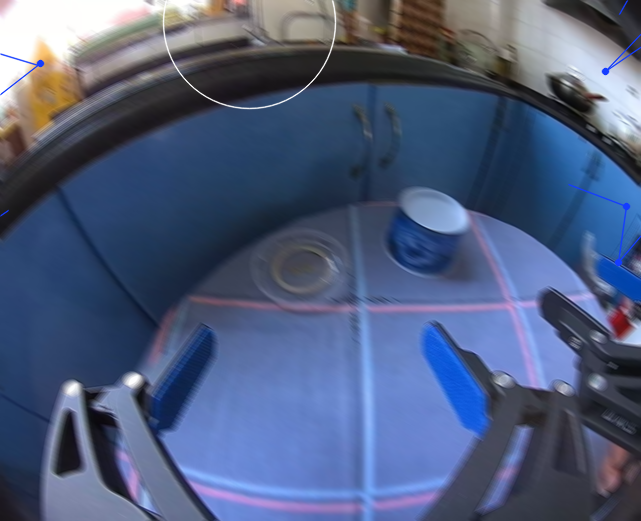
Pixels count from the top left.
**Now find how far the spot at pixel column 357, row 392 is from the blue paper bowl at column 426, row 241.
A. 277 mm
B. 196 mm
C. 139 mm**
C. 139 mm

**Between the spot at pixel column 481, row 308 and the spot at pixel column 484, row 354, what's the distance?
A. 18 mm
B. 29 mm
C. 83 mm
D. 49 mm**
D. 49 mm

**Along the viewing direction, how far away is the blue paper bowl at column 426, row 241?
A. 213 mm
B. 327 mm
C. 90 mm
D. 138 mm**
A. 213 mm

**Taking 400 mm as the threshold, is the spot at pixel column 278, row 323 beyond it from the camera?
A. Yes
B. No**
B. No

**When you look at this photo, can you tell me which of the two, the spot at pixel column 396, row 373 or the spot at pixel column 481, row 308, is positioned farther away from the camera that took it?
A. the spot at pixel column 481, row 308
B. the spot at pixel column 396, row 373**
A. the spot at pixel column 481, row 308

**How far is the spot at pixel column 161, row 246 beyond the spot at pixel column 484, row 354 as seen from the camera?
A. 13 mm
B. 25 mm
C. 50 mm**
C. 50 mm

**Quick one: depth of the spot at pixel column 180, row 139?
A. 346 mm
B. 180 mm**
B. 180 mm

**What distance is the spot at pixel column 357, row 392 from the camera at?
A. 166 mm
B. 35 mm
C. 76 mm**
A. 166 mm

